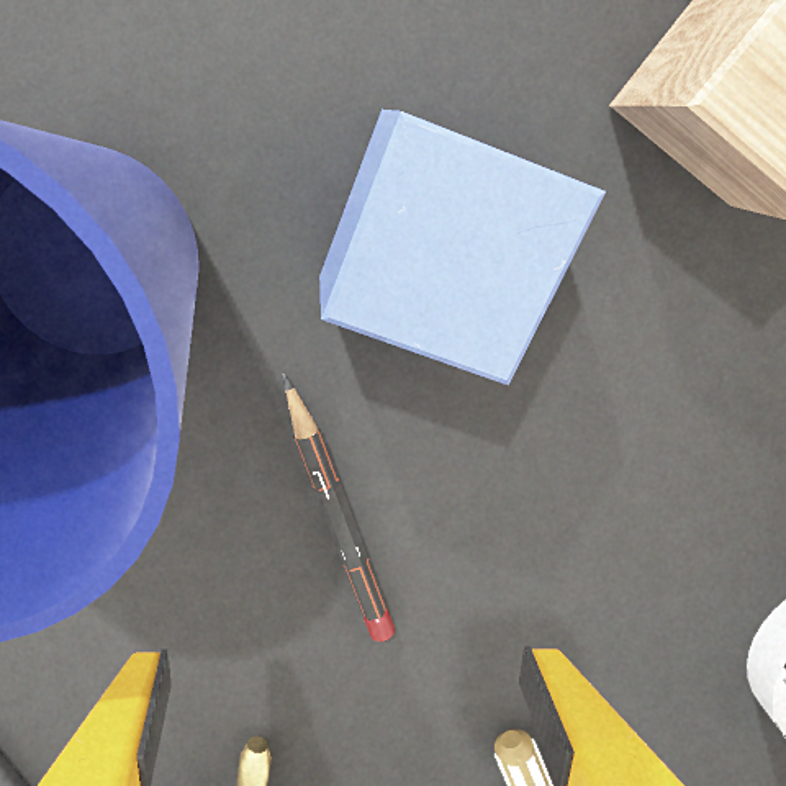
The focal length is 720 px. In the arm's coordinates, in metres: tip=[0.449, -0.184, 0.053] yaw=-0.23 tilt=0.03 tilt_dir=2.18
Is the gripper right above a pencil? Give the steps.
Pencil: pixel (339, 518)
Going straight down, the gripper lands at: (336, 497)
Error right in the image ≈ 0.002 m
Error up in the image ≈ -0.007 m
Image right, in the arm's axes = (cos(yaw), sin(yaw)) = (cos(-0.23), sin(-0.23)) = (0.974, -0.228)
Image up, in the arm's axes = (-sin(yaw), cos(yaw)) = (0.228, 0.974)
Move = error right · image right + error up · image up = 0.002 · (0.974, -0.228) + (-0.007) · (0.228, 0.974) = (0.000, -0.007) m
Target = tip + move = (0.449, -0.184) + (0.000, -0.007) = (0.449, -0.191) m
Length of the move = √(0.000² + (-0.007)²) = 0.007 m
Lined up (within 0.02 m)? 0.007 < 0.02, so yes
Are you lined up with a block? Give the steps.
Block: pixel (452, 246)
Going straight down, the gripper lands at: (336, 497)
Error right in the image ≈ 0.021 m
Error up in the image ≈ 0.081 m
Image right, in the arm's axes = (cos(yaw), sin(yaw)) = (cos(-0.23), sin(-0.23)) = (0.974, -0.228)
Image up, in the arm's axes = (-sin(yaw), cos(yaw)) = (0.228, 0.974)
Move = error right · image right + error up · image up = 0.021 · (0.974, -0.228) + 0.081 · (0.228, 0.974) = (0.039, 0.074) m
Target = tip + move = (0.449, -0.184) + (0.039, 0.074) = (0.488, -0.110) m
Length of the move = √(0.039² + 0.074²) = 0.084 m
Lined up (within 0.02 m)? 0.084 ≥ 0.02, so no
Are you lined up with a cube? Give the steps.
Cube: pixel (742, 102)
Going straight down, the gripper lands at: (336, 497)
Error right in the image ≈ 0.076 m
Error up in the image ≈ 0.109 m
Image right, in the arm's axes = (cos(yaw), sin(yaw)) = (cos(-0.23), sin(-0.23)) = (0.974, -0.228)
Image up, in the arm's axes = (-sin(yaw), cos(yaw)) = (0.228, 0.974)
Move = error right · image right + error up · image up = 0.076 · (0.974, -0.228) + 0.109 · (0.228, 0.974) = (0.099, 0.089) m
Target = tip + move = (0.449, -0.184) + (0.099, 0.089) = (0.548, -0.095) m
Length of the move = √(0.099² + 0.089²) = 0.133 m
Lined up (within 0.02 m)? 0.133 ≥ 0.02, so no
